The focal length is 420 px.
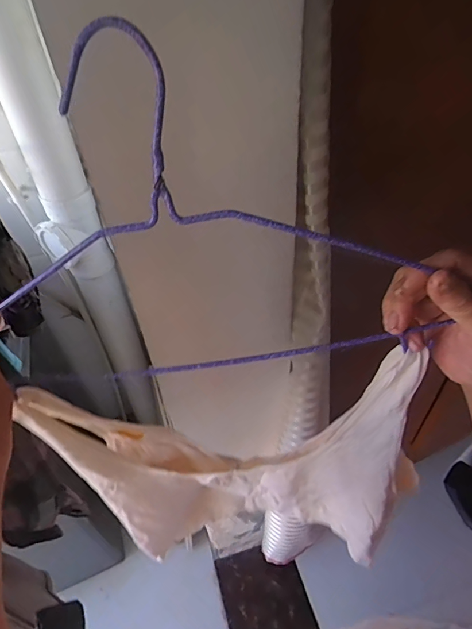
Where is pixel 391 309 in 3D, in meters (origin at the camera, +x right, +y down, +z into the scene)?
(0.106, -0.003, 0.287)

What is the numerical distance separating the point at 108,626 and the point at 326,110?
4.798ft

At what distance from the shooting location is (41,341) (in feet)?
4.434

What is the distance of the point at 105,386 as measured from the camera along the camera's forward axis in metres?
1.506

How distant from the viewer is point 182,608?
4.202 feet

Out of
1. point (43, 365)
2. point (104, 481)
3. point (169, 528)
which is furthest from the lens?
point (43, 365)

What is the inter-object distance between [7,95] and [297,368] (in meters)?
0.731

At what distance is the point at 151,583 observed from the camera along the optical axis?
1.317 m

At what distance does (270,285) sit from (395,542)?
105.5 centimetres

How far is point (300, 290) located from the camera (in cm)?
69.9

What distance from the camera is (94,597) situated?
128.7 cm

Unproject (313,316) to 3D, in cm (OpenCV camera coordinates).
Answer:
(12.3, 0.4, 67.2)

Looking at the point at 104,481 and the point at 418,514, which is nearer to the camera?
the point at 104,481

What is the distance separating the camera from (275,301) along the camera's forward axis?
67.8 centimetres

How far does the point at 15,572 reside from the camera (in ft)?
2.004

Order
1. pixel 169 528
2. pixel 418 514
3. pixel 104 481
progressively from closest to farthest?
pixel 104 481 → pixel 169 528 → pixel 418 514

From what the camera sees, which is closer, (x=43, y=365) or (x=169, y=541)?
(x=169, y=541)

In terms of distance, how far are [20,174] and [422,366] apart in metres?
1.024

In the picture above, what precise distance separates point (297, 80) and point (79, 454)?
424 mm

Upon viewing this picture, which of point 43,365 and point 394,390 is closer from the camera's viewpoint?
point 394,390

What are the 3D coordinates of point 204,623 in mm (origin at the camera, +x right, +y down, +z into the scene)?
(-92, 915, 1249)

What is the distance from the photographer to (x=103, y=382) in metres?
1.493

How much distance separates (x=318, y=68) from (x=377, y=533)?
0.528m
